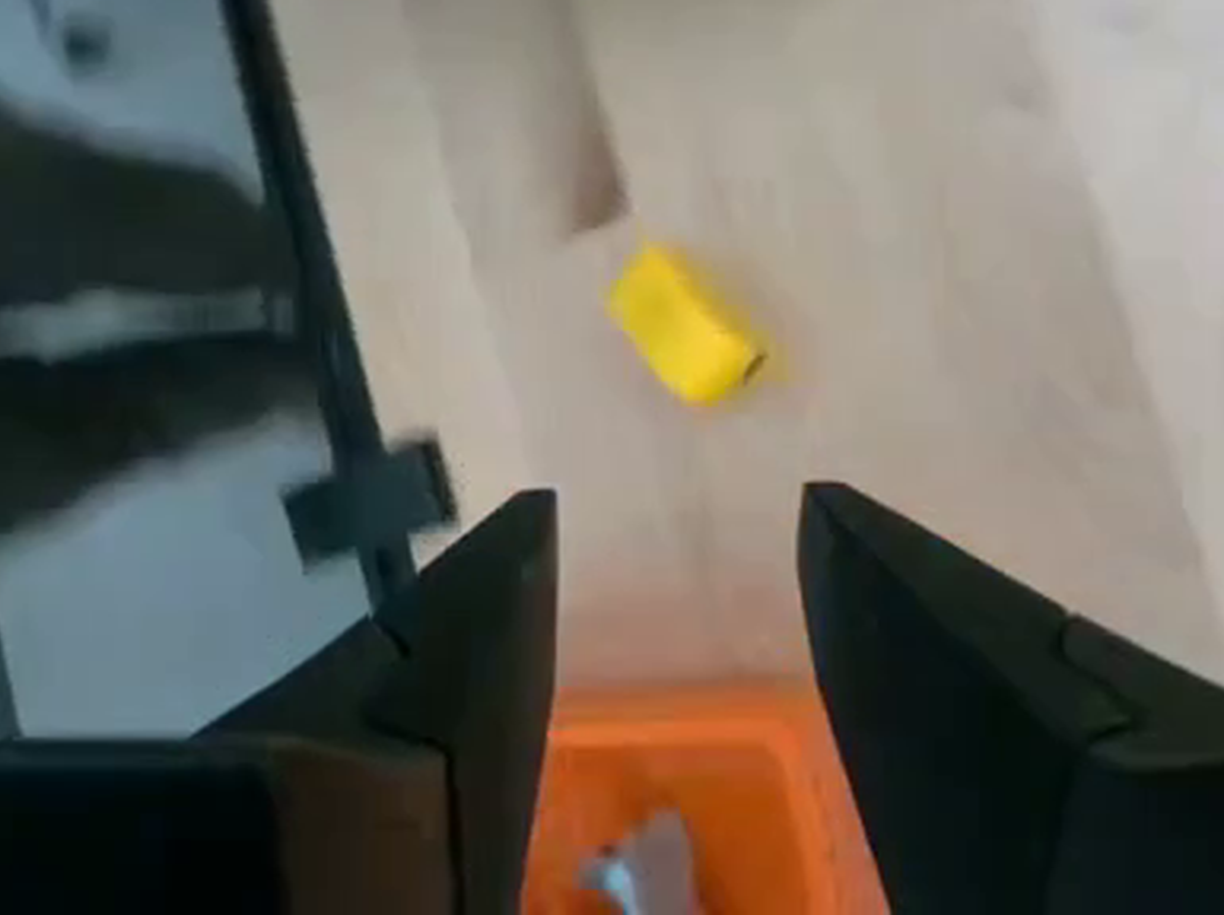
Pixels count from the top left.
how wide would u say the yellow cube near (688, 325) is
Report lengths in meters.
0.020 m

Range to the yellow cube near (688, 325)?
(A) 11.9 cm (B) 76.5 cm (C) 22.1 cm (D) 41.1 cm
(C) 22.1 cm

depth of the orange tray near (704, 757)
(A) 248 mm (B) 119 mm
(A) 248 mm

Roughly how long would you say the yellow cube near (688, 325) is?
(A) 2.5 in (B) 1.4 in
(B) 1.4 in

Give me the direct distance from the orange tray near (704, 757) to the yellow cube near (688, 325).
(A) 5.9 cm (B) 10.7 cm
(B) 10.7 cm

